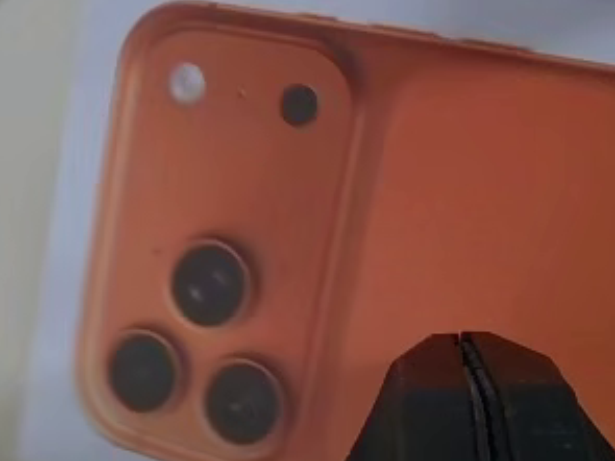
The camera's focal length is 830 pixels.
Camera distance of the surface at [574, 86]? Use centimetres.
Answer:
About 11.3cm.
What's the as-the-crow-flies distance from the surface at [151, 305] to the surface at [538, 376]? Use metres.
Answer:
About 0.076m.
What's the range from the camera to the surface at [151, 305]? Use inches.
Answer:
About 5.3in.
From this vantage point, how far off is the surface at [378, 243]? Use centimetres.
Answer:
About 12.2cm.
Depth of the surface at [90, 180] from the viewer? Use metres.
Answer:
About 0.141m.
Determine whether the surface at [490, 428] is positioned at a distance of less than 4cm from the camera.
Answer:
No.
